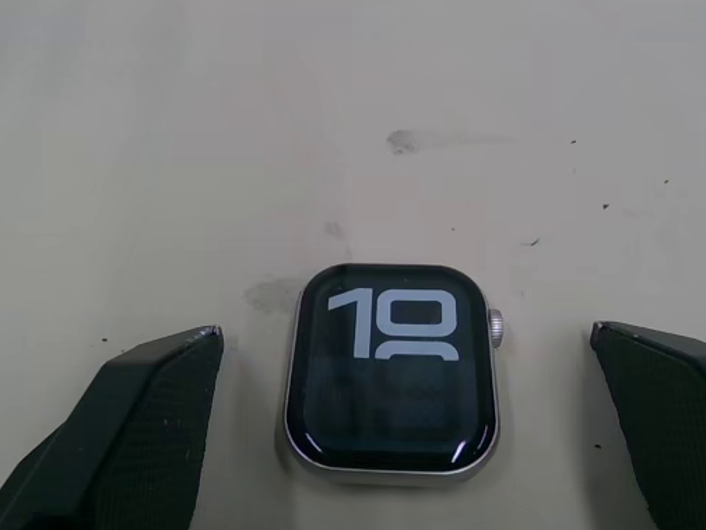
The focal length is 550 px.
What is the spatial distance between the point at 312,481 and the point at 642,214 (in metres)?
0.09

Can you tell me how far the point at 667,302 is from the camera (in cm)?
11.0

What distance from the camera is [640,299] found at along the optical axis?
4.34 inches

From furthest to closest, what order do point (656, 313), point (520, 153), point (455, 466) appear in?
point (520, 153) > point (656, 313) > point (455, 466)

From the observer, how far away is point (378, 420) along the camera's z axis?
9.1cm

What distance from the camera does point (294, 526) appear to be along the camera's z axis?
0.288 ft

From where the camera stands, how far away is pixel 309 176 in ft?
0.44

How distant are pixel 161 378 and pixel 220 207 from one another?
63 mm

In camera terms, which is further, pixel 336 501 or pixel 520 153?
pixel 520 153

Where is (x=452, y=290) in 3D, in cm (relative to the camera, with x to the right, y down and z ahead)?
(1.9, 0.5, 10.5)

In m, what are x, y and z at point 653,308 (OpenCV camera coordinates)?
(0.060, 0.009, 0.109)

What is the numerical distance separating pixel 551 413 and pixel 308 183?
0.07 metres

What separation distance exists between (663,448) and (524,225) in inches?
2.23

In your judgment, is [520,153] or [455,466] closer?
[455,466]

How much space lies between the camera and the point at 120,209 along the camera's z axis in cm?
12.8

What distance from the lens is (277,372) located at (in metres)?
0.10

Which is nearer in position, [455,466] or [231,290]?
[455,466]

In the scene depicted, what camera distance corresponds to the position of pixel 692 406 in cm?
7.1

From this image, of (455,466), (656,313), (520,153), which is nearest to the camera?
(455,466)

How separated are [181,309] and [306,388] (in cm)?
3.3

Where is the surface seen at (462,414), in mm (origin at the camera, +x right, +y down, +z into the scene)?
(18, 25, 91)

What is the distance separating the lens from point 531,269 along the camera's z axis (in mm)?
115
